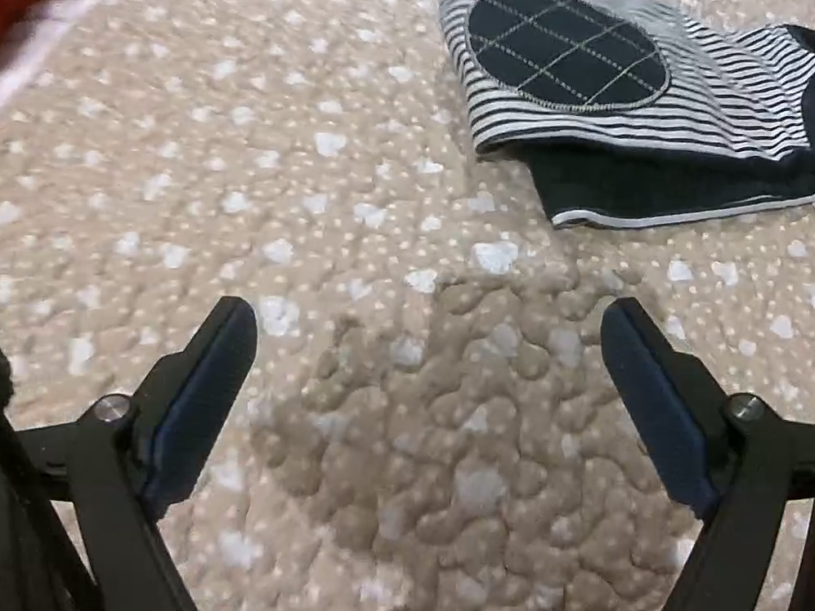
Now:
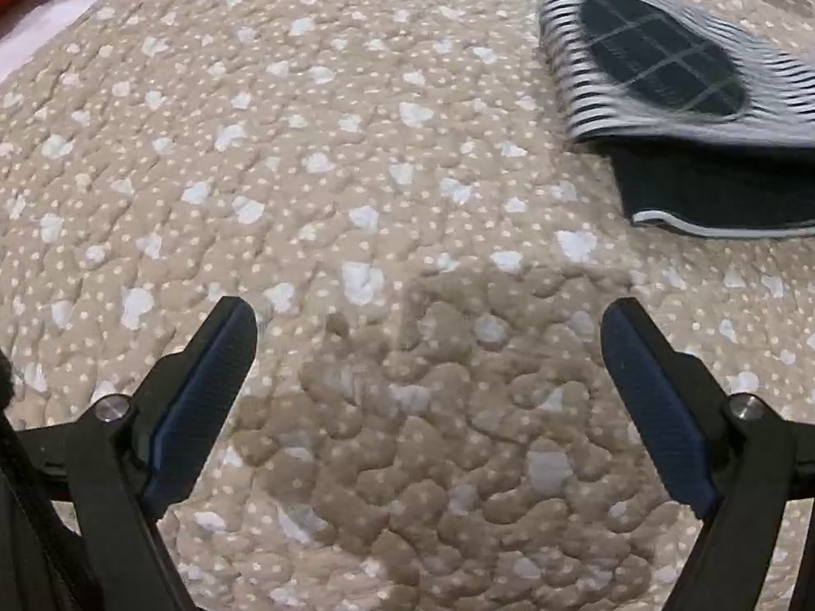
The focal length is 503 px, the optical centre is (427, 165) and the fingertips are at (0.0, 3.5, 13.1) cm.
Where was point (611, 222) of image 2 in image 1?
[533, 228]
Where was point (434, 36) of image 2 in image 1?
[350, 61]
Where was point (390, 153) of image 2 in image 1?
[305, 185]
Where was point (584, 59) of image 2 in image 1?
[476, 66]
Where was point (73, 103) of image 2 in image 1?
[20, 169]
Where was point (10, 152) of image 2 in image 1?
out of view
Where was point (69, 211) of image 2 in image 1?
[19, 272]
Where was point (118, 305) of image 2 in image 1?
[64, 354]
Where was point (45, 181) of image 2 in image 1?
out of view
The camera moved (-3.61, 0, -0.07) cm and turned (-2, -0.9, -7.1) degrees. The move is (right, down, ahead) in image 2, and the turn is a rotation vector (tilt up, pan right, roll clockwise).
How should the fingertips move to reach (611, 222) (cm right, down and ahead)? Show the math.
In image 1: (533, 228)
Lens distortion: too large to triangulate
Depth by eye ≈ 21.6 cm
Right of the camera ≈ 8.3 cm
Down from the camera ≈ 2.6 cm
Offset = (right, down, depth) - fingertips = (8.3, 2.6, 21.6) - (0.0, 3.5, 13.1) = (8.3, -0.9, 8.5) cm
Would the fingertips close on that exact spot? no
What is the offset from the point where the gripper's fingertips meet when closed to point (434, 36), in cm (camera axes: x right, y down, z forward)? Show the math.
In image 1: (350, 61)
Lens distortion: small
With the camera's turn undone = (350, 61) rotated by (2, 0.9, 7.1) degrees = (372, 35)
Parallax in x = 372 - 434 = -62 px
Pixels from centre = 372 - 427 = -55 px
Depth = (focal length · move right - pixels from centre · move ahead) / parallax = (503 · (-3.61) - (-55) · (-0.07)) / (-62) = (-1815.83 - 3.85) / (-62) = -1819.68 / (-62) = 29.3 cm
Right of the camera ≈ 0.4 cm
Down from the camera ≈ -7.7 cm
Offset = (right, down, depth) - fingertips = (0.4, -7.7, 29.3) - (0.0, 3.5, 13.1) = (0.4, -11.2, 16.2) cm
Would the fingertips close on that exact spot? no
